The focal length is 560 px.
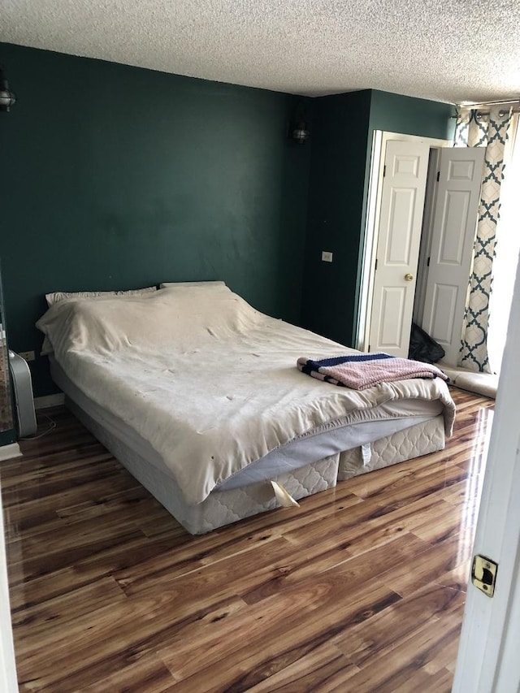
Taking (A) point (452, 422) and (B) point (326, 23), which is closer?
(B) point (326, 23)

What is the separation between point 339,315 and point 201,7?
2.90 meters

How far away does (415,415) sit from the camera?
11.0 ft

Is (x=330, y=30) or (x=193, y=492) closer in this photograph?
(x=193, y=492)

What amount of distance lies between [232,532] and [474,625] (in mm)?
1927

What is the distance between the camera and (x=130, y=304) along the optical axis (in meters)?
4.00

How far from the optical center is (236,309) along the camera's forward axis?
4.41 m

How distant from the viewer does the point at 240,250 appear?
16.0 ft

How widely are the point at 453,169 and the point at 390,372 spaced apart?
265 cm

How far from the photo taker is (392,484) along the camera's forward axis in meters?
3.17

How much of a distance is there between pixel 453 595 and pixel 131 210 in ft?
11.0

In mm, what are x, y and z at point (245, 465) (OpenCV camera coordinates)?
(-65, 546, 2537)

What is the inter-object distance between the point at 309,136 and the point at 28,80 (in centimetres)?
242

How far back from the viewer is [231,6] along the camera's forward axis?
2.62 metres

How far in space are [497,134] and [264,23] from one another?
2.78 m

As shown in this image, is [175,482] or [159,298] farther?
[159,298]

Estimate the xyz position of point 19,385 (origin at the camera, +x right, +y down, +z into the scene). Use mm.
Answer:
(-1473, 239, 3395)

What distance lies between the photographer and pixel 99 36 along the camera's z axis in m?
3.28

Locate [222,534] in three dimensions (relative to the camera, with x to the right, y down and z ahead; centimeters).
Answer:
(-18, 89, 263)

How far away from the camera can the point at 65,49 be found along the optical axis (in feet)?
11.9

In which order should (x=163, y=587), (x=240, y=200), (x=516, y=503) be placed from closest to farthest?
(x=516, y=503) < (x=163, y=587) < (x=240, y=200)

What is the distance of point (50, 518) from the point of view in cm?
271

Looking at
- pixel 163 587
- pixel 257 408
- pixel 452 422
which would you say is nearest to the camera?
pixel 163 587
